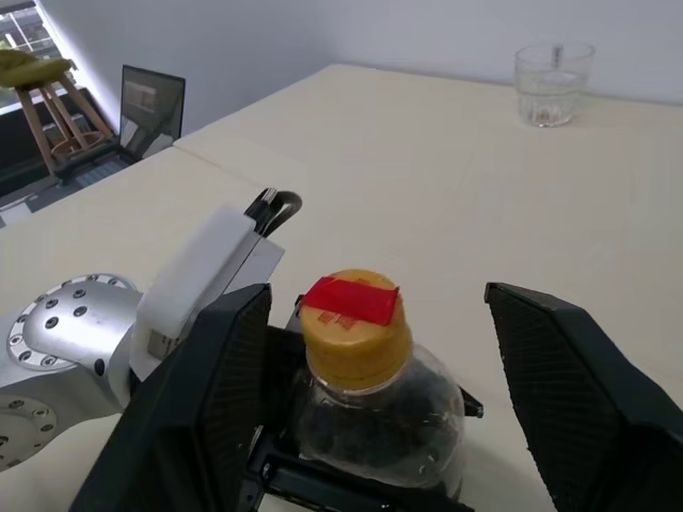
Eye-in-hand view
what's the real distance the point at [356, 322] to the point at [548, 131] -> Around 478 mm.
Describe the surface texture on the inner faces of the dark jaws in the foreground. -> They have a ridged, grooved texture.
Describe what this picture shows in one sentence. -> A clear plastic bottle with a yellow-orange cap is held by a robot's gripper over a pale table, with another gripper's dark jaws in the foreground and a glass and a laptop further back.
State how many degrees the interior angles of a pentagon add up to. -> The interior angles of a pentagon add up to 540 degrees.
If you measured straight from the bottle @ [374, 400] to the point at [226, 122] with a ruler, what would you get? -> Around 686 mm.
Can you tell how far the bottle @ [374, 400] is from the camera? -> Around 119 mm.
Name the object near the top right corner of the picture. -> It is a clear drinking glass with some liquid in it.
